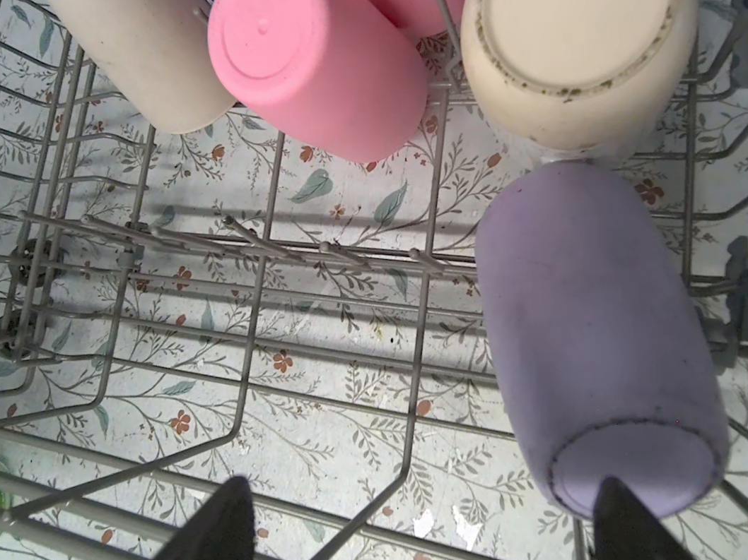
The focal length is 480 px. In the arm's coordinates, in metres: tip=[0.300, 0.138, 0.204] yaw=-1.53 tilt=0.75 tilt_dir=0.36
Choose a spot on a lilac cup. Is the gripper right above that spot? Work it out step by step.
Lilac cup: pixel (606, 376)
Going straight down, the gripper lands at: (512, 404)
Gap right in the image ≈ 0.041 m
Gap up in the image ≈ 0.021 m
Image right, in the arm's axes = (cos(yaw), sin(yaw)) = (cos(-1.53), sin(-1.53)) = (0.041, -0.999)
Image up, in the arm's axes = (-sin(yaw), cos(yaw)) = (0.999, 0.041)
Move = gap right * image right + gap up * image up = 0.041 * (0.041, -0.999) + 0.021 * (0.999, 0.041) = (0.023, -0.040) m
Goal = tip + move = (0.300, 0.138) + (0.023, -0.040) = (0.323, 0.098) m
Distance to move = sqrt(0.023^2 + (-0.040)^2) = 0.046 m
Lined up (within 0.02 m)? 0.046 >= 0.02, so no
